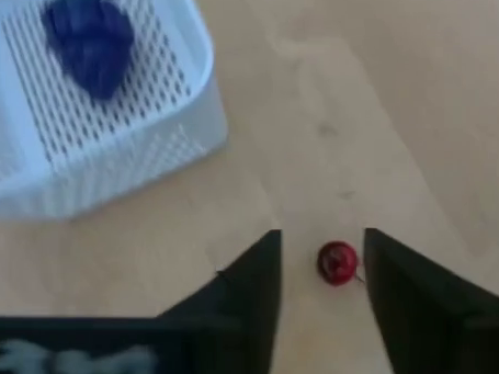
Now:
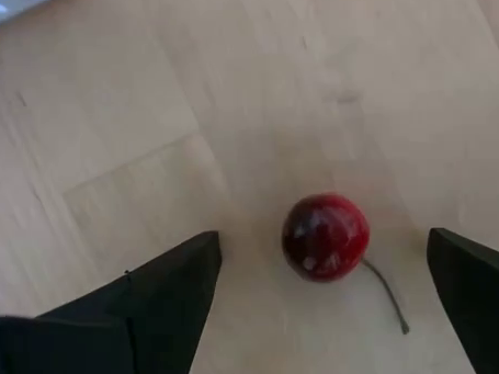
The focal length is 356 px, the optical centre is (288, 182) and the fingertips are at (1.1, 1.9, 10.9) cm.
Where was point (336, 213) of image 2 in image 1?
[342, 249]
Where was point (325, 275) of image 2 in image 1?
[337, 280]
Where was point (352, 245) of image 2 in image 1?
[350, 264]
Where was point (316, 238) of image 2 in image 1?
[332, 262]
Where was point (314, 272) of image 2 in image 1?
[332, 279]
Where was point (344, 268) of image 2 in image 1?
[347, 277]
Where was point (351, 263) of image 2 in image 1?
[350, 274]
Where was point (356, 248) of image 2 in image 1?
[352, 266]
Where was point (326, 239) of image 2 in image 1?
[337, 262]
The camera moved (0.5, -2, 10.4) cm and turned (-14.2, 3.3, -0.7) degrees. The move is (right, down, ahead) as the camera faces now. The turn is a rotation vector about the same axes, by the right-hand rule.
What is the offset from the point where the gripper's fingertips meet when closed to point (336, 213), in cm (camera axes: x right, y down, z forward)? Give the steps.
Same point in image 1: (342, 249)
Lens distortion: small
With the camera's turn undone = (342, 249) rotated by (14.2, -3.3, 0.7) degrees = (320, 160)
Shift in y = 160 - 213 = -53 px
Pixels from centre = 160 - 182 = -22 px
Depth = (focal length * move down - pixels from centre * move ahead) / shift = (356 * (-2) - (-22) * 10.4) / (-53) = (-712 - (-228.8)) / (-53) = -483.2 / (-53) = 9.1 cm
Right of the camera = (x - centre x) * depth / focal length = (336 - 288) * 9.1 / 356 = 1.2 cm
Down from the camera = (y - centre y) * depth / focal length = (213 - 182) * 9.1 / 356 = 0.8 cm
Offset = (right, down, depth) - fingertips = (1.2, 0.8, 9.1) - (1.1, 1.9, 10.9) = (0.1, -1.1, -1.8) cm
Would closing now pinch that exact spot? maybe
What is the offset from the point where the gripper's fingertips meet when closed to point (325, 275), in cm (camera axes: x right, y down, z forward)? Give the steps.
Same point in image 1: (337, 280)
Lens distortion: small
With the camera's turn undone = (337, 280) rotated by (14.2, -3.3, 0.7) degrees = (314, 190)
Shift in y = 190 - 275 = -85 px
Pixels from centre = 190 - 182 = 8 px
Depth = (focal length * move down - pixels from centre * move ahead) / shift = (356 * (-2) - 8 * 10.4) / (-85) = (-712 - 83.2) / (-85) = -795.2 / (-85) = 9.4 cm
Right of the camera = (x - centre x) * depth / focal length = (325 - 288) * 9.4 / 356 = 1.0 cm
Down from the camera = (y - centre y) * depth / focal length = (275 - 182) * 9.4 / 356 = 2.5 cm
Offset = (right, down, depth) - fingertips = (1.0, 2.5, 9.4) - (1.1, 1.9, 10.9) = (-0.1, 0.6, -1.5) cm
Would closing now pinch that exact spot? yes
